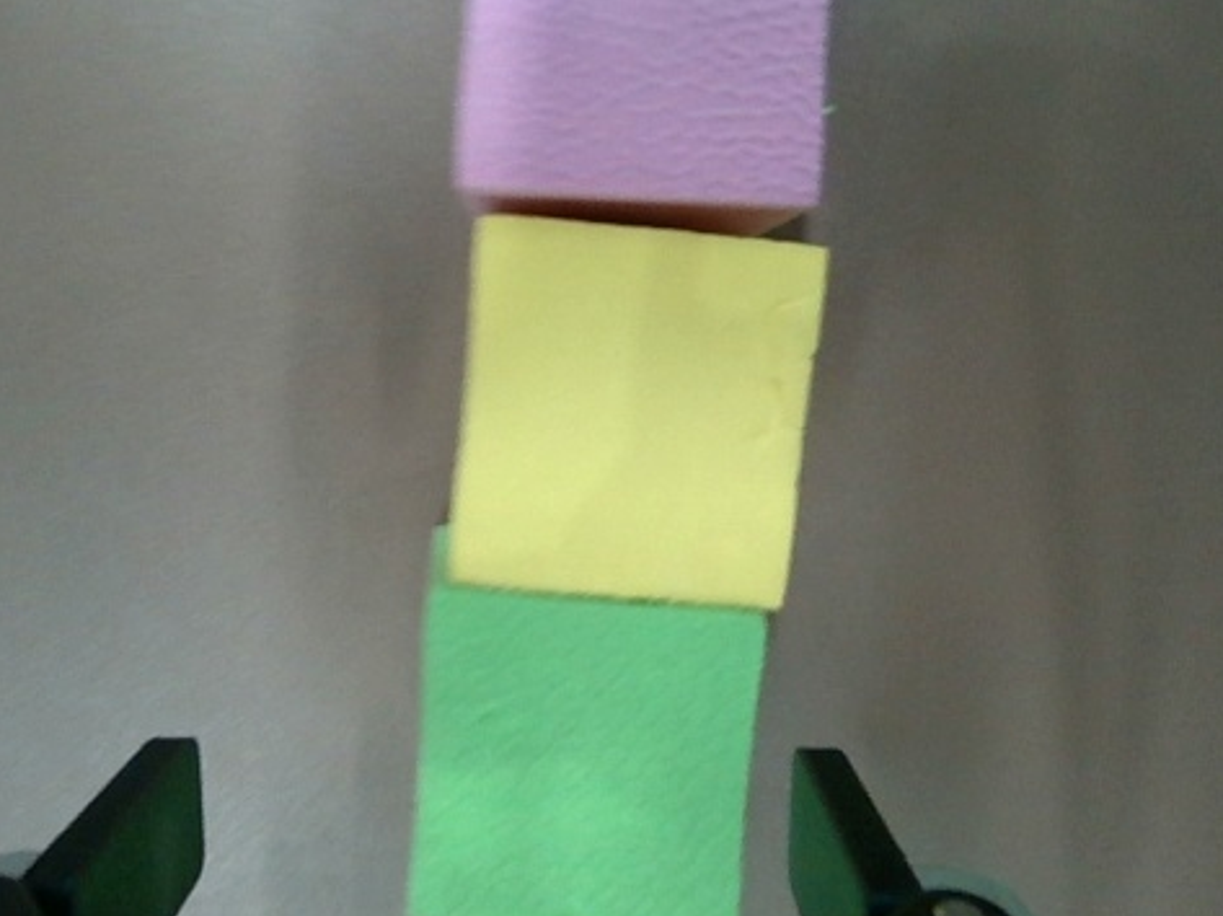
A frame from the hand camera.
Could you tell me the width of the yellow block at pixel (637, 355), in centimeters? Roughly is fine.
Probably around 6 centimeters.
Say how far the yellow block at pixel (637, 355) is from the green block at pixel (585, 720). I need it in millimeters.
Estimated: 64 millimeters.
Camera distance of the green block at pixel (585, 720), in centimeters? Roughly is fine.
Estimated at 17 centimeters.
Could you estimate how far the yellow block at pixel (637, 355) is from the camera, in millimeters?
169 millimeters.
